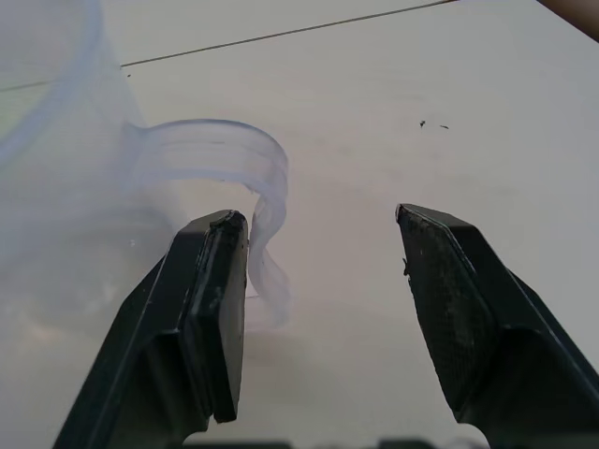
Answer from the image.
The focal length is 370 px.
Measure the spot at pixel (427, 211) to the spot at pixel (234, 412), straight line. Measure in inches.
2.4 in

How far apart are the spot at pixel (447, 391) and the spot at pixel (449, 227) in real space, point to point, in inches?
1.2 in

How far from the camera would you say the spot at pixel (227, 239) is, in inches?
2.8 in

